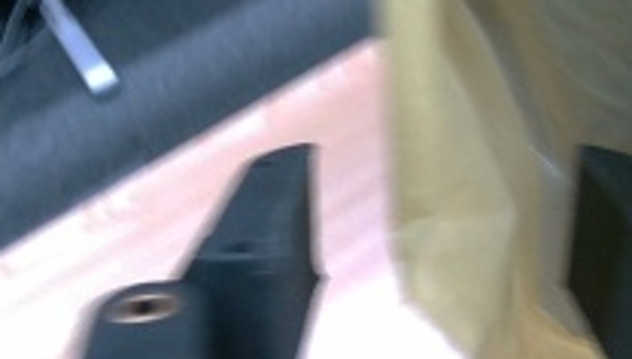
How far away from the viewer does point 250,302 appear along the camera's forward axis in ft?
0.261

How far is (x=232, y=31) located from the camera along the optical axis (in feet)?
5.683

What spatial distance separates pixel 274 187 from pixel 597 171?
48 mm

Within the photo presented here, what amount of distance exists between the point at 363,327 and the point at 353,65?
0.651 feet

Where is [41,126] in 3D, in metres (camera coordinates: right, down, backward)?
(-0.630, -0.122, -1.615)

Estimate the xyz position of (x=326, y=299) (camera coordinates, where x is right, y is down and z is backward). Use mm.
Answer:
(6, 57, -314)

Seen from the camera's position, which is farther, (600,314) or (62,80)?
(62,80)

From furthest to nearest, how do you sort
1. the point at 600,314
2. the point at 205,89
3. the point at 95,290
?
the point at 205,89 > the point at 95,290 > the point at 600,314

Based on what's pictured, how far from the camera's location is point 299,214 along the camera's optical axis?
0.093m

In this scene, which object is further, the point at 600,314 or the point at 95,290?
the point at 95,290

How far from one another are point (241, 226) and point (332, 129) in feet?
1.031

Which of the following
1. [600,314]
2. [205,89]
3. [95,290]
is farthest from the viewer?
[205,89]

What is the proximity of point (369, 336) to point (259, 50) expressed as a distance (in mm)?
1419

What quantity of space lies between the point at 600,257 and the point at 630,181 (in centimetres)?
1.2

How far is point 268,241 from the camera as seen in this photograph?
0.082m

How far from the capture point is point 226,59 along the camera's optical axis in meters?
1.653

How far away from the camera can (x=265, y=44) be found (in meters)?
1.667

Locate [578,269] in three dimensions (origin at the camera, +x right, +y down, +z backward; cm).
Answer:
(4.3, 1.5, -10.3)

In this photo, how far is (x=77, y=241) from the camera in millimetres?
378

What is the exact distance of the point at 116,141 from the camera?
1.524 metres

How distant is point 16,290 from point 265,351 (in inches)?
12.61

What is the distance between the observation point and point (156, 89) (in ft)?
5.333
